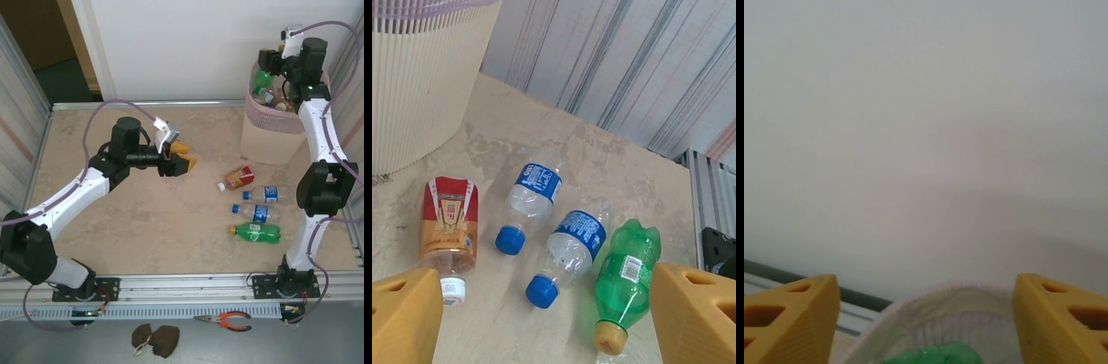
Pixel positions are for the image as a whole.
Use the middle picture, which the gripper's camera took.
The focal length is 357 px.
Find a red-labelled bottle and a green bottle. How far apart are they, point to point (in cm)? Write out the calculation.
Red-labelled bottle: pixel (446, 223), depth ≈ 35.1 cm
Green bottle: pixel (624, 273), depth ≈ 37.7 cm
Offset across the image ≈ 19.1 cm
Depth offset = 37.7 - 35.1 = 2.6 cm
Distance = √(offset across the image² + depth offset²) = √(19.1² + 2.6²) = 19.3 cm
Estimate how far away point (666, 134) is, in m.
0.72
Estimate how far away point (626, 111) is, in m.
0.72
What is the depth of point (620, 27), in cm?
63.1
